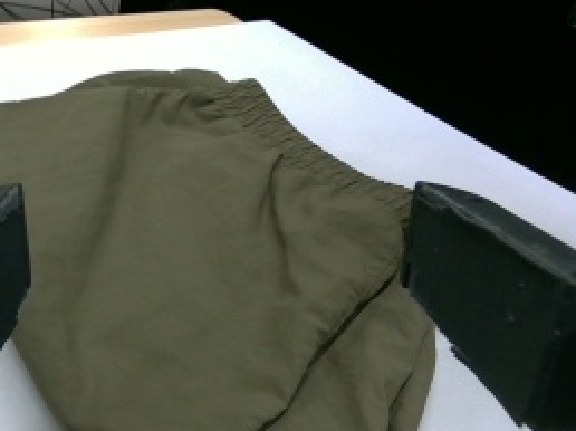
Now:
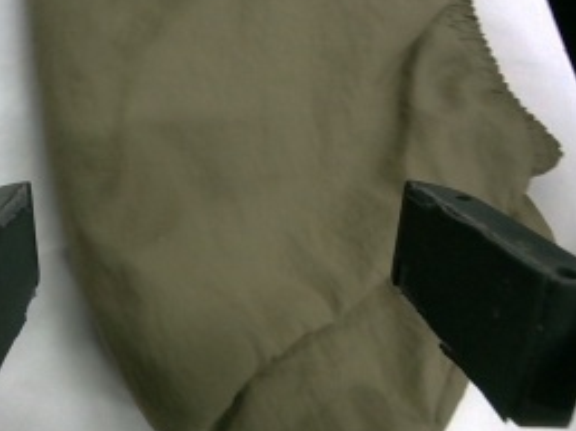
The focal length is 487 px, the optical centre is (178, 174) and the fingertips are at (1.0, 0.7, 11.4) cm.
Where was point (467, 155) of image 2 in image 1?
[337, 240]
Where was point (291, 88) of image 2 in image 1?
[191, 268]
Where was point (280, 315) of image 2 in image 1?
[235, 421]
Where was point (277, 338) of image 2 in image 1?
out of view
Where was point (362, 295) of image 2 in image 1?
[298, 379]
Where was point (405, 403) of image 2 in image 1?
out of view
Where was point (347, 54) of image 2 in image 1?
[221, 226]
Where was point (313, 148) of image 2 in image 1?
[225, 297]
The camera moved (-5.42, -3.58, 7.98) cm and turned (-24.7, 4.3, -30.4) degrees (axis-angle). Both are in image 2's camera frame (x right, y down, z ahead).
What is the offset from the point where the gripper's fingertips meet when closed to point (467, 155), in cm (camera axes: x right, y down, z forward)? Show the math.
Match in image 1: (337, 240)
Lens distortion: small
With the camera's turn undone = (337, 240) rotated by (24.7, -4.3, 30.4) degrees = (299, 99)
Parallax in x = 299 - 467 = -168 px
Pixels from centre = 299 - 178 = 121 px
Depth = (focal length × move right - pixels from centre × move ahead) / parallax = (487 × (-5.42) - 121 × 7.98) / (-168) = (-2639.54 - 965.58) / (-168) = -3605.12 / (-168) = 21.5 cm
Right of the camera ≈ 12.9 cm
Down from the camera ≈ -0.9 cm
From the fingertips = (right, down, depth) - fingertips = (12.9, -0.9, 21.5) - (1.0, 0.7, 11.4) = (11.9, -1.6, 10.1) cm
Would closing now pinch that exact spot? no
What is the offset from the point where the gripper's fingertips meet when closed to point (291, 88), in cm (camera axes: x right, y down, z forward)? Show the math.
Match in image 1: (191, 268)
Lens distortion: small
With the camera's turn undone = (191, 268) rotated by (24.7, -4.3, 30.4) degrees = (161, 48)
Parallax in x = 161 - 291 = -130 px
Pixels from centre = 161 - 178 = -17 px
Depth = (focal length × move right - pixels from centre × move ahead) / parallax = (487 × (-5.42) - (-17) × 7.98) / (-130) = (-2639.54 - (-135.66)) / (-130) = -2503.88 / (-130) = 19.3 cm
Right of the camera = (x - centre x) × depth / focal length = (291 - 178) × 19.3 / 487 = 4.5 cm
Down from the camera = (y - centre y) × depth / focal length = (88 - 174) × 19.3 / 487 = -3.4 cm
From the fingertips = (right, down, depth) - fingertips = (4.5, -3.4, 19.3) - (1.0, 0.7, 11.4) = (3.5, -4.1, 7.9) cm
Would closing now pinch that exact spot? no
